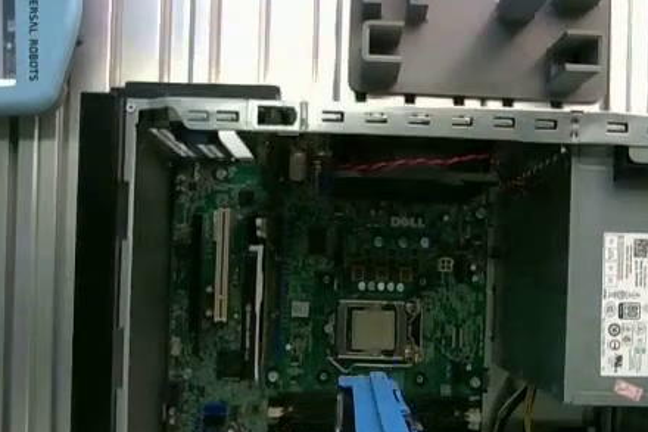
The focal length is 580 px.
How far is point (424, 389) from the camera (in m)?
0.454
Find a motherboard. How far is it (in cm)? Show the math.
Position in the image: (305, 285)
Opposite edges: (171, 315), (486, 327)
Apparent size = sqrt((486 - 171)^2 + (327 - 315)^2) = 315 px
True size ≈ 24.4 cm
Depth = focal length * true size / apparent size = 580 * 24.4 / 315 = 44.9 cm
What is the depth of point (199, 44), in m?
0.465
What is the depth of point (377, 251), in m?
0.453
